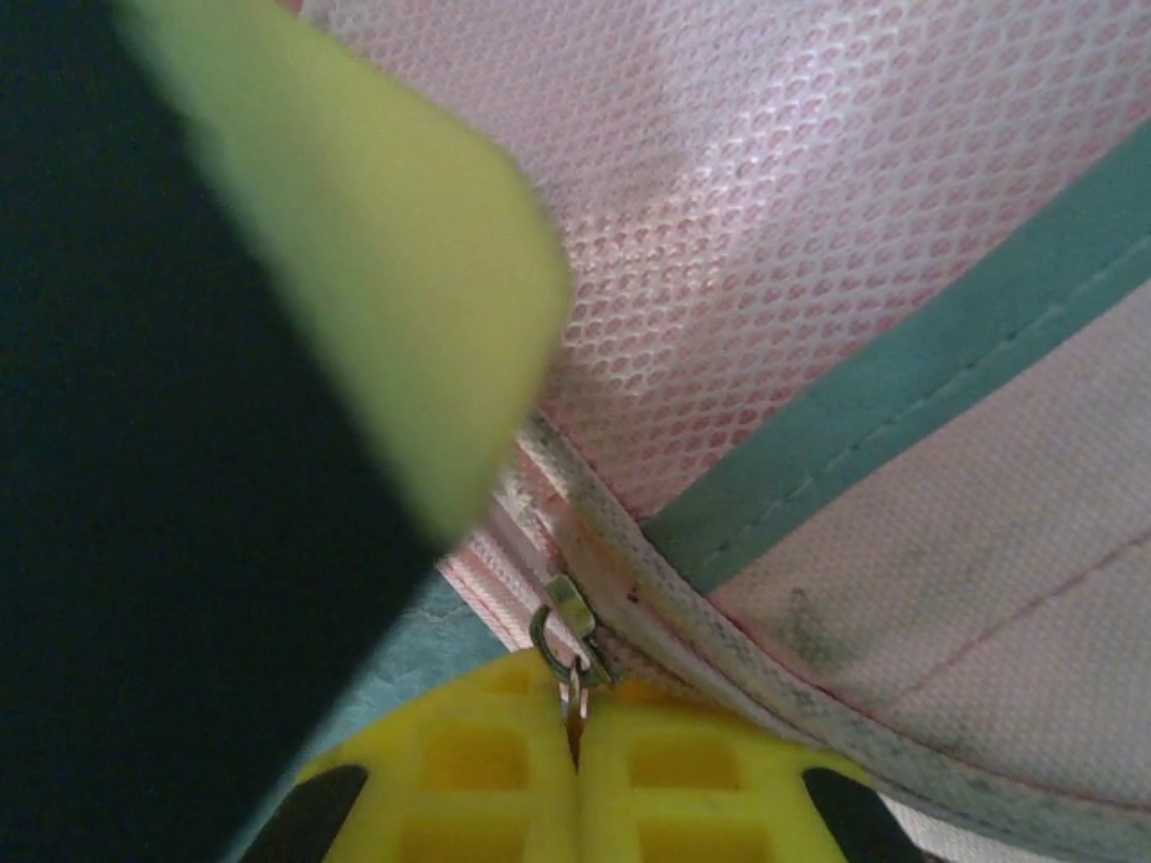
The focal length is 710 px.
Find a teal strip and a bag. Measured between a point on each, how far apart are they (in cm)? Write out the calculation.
Teal strip: pixel (1076, 259), depth: about 6.2 cm
Bag: pixel (833, 471), depth: about 7.0 cm
Offset across the image: about 2.7 cm
Depth offset = 7.0 - 6.2 = 0.8 cm
Straight-line distance = sqrt(offset across the image^2 + depth offset^2) = sqrt(2.7^2 + 0.8^2) = 2.8 cm
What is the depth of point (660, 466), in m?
0.076
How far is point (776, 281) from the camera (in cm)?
7.0
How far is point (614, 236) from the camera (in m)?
0.074
